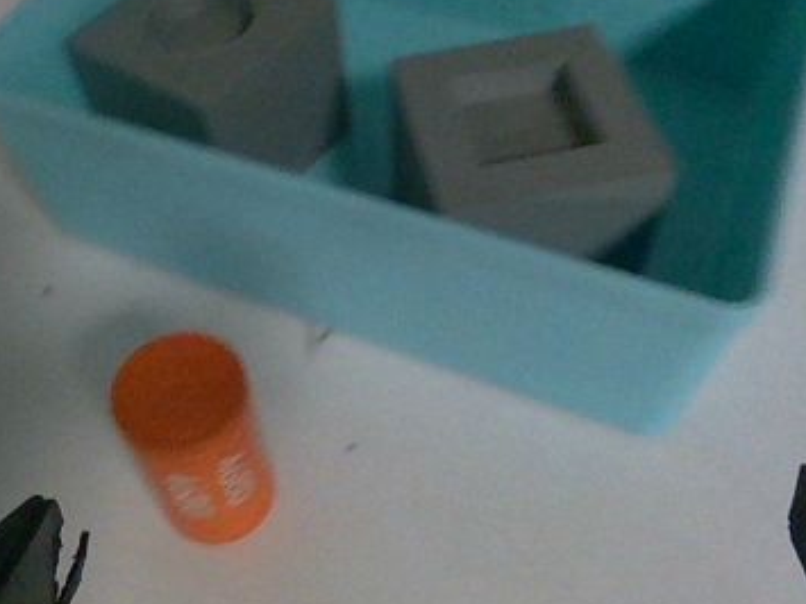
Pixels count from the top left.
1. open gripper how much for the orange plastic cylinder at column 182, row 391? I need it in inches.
about 1.6 in
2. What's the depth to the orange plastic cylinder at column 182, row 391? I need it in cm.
about 29.7 cm
